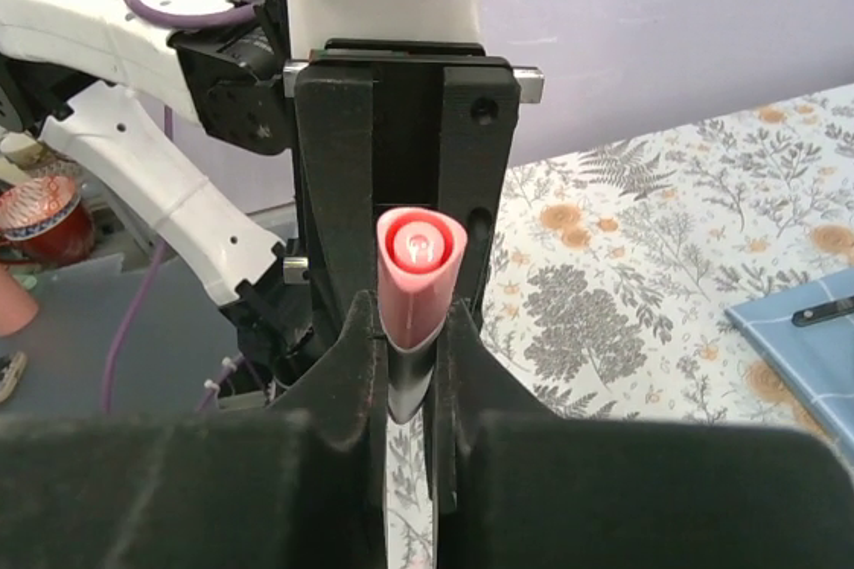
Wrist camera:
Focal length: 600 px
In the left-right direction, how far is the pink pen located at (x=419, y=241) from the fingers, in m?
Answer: Right by 0.001 metres.
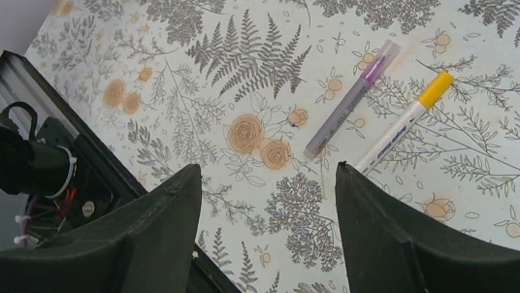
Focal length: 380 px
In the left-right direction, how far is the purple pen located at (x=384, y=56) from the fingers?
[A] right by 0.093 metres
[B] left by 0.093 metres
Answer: A
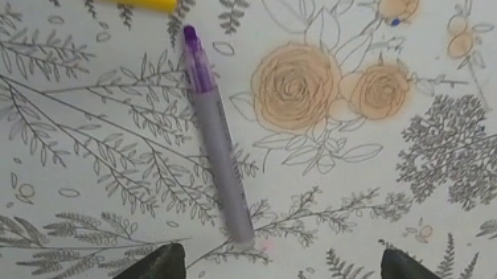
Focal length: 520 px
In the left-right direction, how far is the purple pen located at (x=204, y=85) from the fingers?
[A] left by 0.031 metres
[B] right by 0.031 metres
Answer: A
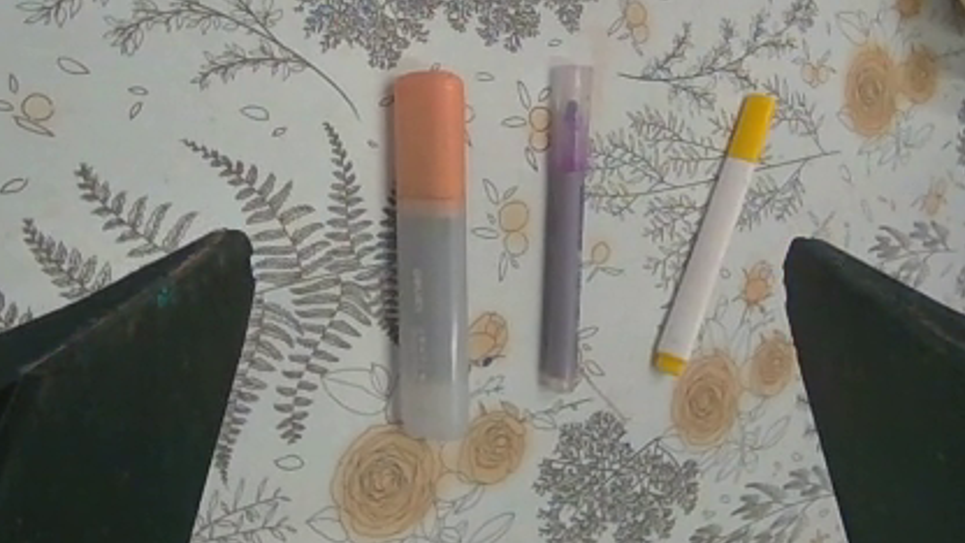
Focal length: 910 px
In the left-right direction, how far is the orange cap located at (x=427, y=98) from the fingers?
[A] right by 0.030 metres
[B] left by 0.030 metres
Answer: B
